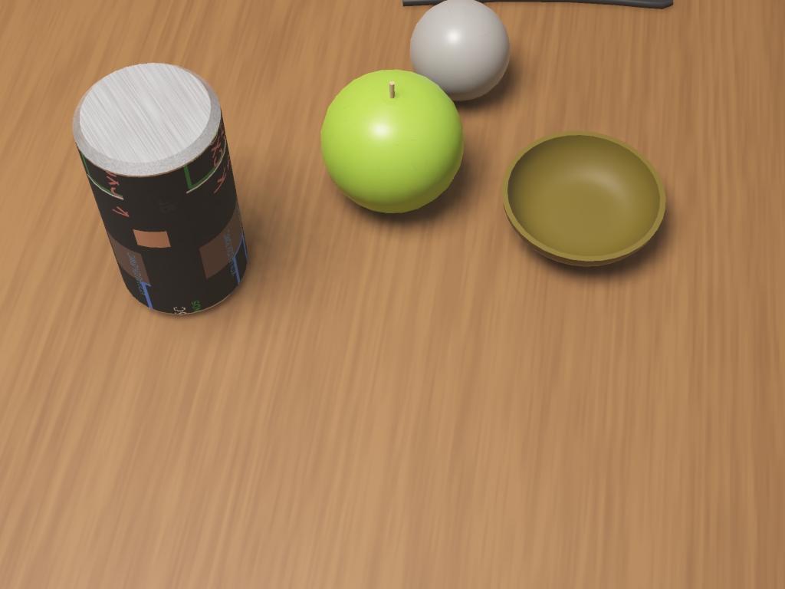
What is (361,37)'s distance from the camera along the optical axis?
72.8 centimetres

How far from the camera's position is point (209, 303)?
0.616m

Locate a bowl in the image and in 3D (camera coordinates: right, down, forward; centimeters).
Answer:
[583, 198], at (10.4, -5.2, 65.7)

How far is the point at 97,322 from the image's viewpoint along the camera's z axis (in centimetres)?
62.0

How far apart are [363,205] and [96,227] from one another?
14.6 centimetres

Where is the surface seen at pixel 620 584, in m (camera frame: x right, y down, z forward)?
(0.103, 0.131, 0.545)

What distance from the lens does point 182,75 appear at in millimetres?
548

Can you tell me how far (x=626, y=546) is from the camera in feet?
1.819

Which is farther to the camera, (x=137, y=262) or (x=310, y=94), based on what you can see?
(x=310, y=94)

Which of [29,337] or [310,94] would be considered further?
[310,94]

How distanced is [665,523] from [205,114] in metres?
0.281

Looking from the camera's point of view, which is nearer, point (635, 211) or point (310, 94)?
point (635, 211)

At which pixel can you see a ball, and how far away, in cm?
[461,48], 65.5 cm

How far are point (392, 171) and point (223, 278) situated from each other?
101 mm

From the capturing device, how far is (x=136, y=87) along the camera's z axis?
0.544 meters

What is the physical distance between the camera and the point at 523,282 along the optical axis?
2.075 feet

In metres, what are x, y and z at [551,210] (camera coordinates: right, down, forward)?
(0.086, -0.045, 0.653)

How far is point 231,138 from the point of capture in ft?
2.250

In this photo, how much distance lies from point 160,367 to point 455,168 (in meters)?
0.182
